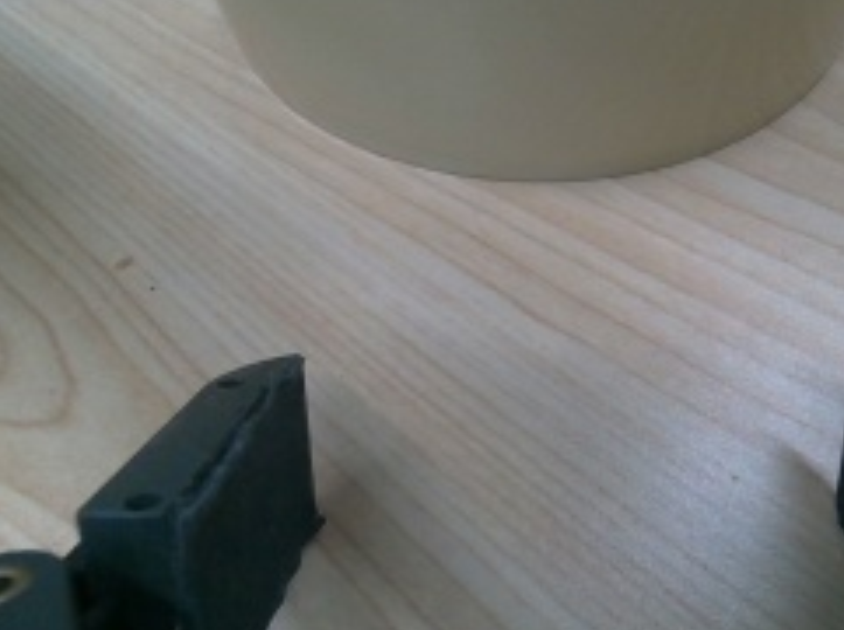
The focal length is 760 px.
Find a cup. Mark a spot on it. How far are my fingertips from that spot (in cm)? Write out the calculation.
Where the fingertips would meet: pixel (570, 390), depth ≈ 11.2 cm
Cup: pixel (544, 54), depth ≈ 11.0 cm
Forward = object depth − fingertip depth = 11.0 − 11.2 = -0.2 cm
Right of the fingertips ≈ -0.4 cm
Down from the fingertips ≈ -4.9 cm
Total distance = √(forward² + right² + down²) = √((-0.2)² + (-0.4)² + (-4.9)²) = 4.9 cm
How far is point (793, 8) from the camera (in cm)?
11.7
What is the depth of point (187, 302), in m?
0.121
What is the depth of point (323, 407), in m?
0.111
